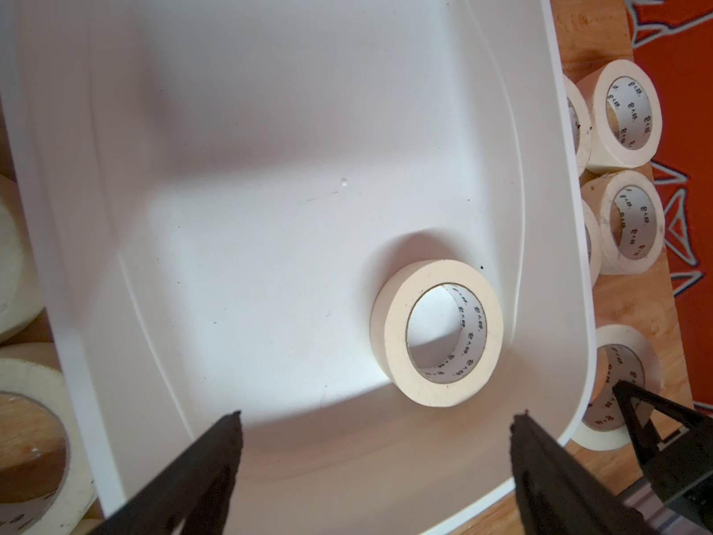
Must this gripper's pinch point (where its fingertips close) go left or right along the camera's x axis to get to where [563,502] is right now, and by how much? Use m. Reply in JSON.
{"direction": "right", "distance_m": 0.040}

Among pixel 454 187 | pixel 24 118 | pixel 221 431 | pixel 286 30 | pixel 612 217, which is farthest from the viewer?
pixel 612 217

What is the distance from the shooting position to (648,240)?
0.344m

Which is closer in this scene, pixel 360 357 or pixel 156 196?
pixel 156 196

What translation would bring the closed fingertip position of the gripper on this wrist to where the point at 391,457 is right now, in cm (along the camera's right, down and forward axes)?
(2.4, 9.7, 15.0)

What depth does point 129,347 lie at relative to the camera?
174mm

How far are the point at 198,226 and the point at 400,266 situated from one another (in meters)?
0.171

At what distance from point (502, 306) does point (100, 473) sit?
31.5 centimetres

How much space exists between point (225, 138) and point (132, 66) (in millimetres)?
73

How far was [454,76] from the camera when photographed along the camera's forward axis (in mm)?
296

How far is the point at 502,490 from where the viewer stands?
0.682ft

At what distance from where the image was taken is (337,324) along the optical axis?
263 mm

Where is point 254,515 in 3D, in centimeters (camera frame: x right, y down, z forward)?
(-6.7, 15.2, 20.4)

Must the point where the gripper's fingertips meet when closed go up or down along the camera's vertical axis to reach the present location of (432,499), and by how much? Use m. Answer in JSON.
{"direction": "down", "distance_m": 0.102}

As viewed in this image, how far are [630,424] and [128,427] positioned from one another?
0.445 m

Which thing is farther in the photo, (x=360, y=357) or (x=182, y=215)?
(x=360, y=357)

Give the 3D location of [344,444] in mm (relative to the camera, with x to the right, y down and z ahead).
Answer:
(-9, 140, 259)

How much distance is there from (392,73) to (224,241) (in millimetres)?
209

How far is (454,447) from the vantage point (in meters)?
0.245

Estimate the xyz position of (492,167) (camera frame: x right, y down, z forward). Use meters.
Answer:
(0.138, -0.095, 0.294)

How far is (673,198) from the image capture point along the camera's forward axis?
1.416 ft

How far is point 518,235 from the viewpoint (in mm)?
281

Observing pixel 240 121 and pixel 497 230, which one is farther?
pixel 497 230

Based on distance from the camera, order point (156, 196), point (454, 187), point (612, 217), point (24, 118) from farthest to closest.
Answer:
point (612, 217) → point (454, 187) → point (156, 196) → point (24, 118)

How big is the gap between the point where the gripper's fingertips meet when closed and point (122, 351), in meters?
0.147

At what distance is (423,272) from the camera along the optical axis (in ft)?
0.807

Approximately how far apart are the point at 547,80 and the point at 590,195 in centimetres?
16.4
